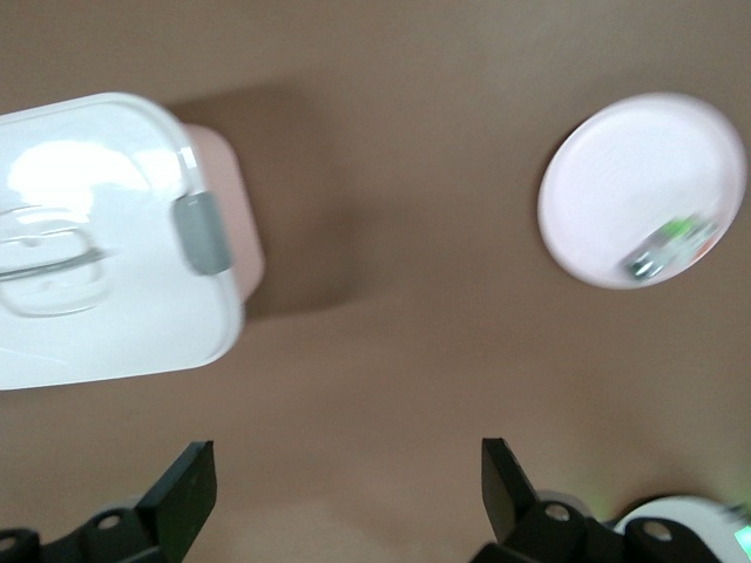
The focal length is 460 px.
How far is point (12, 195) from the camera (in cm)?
38.1
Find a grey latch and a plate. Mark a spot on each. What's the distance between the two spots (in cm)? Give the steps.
Grey latch: pixel (200, 223), depth ≈ 36.3 cm
Plate: pixel (655, 158), depth ≈ 44.5 cm
Offset in the image plane ≈ 42.3 cm
Depth offset = 44.5 - 36.3 = 8.2 cm
Straight-line distance = sqrt(offset in the image plane^2 + depth offset^2) = sqrt(42.3^2 + 8.2^2) = 43.1 cm
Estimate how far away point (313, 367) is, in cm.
57.7
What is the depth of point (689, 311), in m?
0.492
